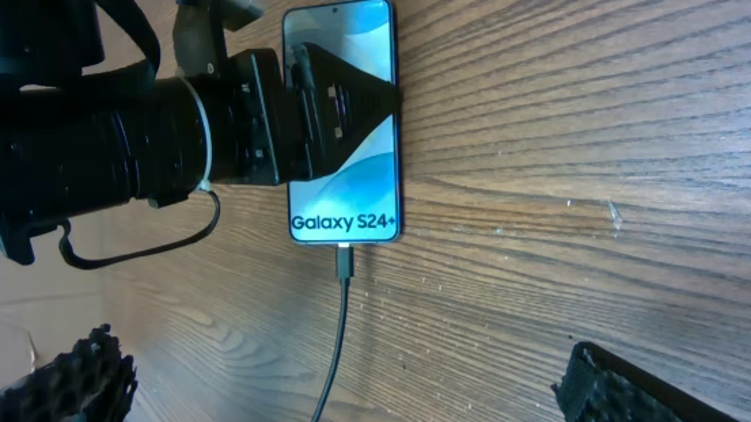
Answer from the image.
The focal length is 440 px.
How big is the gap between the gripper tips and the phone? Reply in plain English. Right now, the phone is 19.4 cm from the gripper tips.
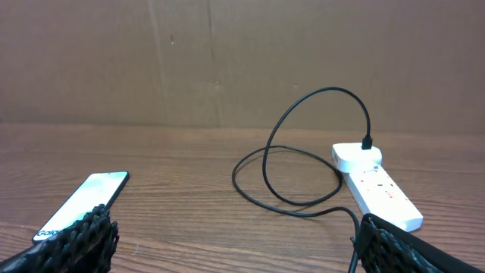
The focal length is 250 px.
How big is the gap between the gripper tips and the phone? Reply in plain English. Right now, the phone is 40.2 cm from the gripper tips.
